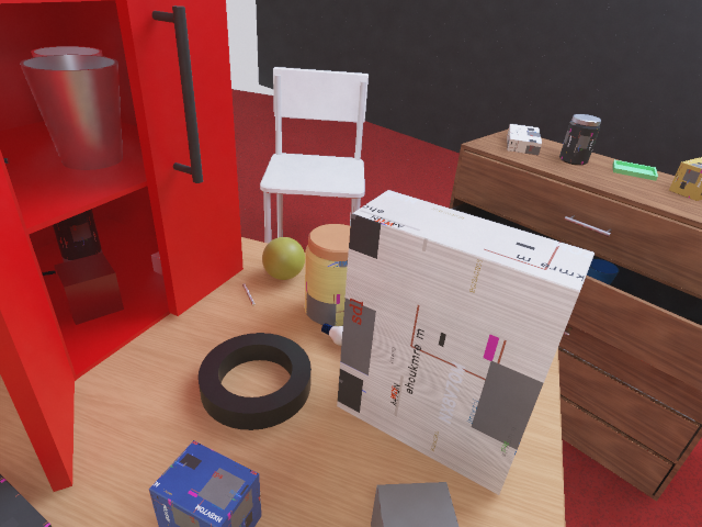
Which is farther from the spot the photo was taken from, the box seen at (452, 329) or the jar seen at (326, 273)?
jar

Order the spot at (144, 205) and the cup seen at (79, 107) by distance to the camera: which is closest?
cup seen at (79, 107)

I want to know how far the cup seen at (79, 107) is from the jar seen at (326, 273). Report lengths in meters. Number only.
0.306

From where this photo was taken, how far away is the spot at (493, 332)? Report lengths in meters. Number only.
0.350

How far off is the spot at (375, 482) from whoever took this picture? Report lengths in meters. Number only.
0.423

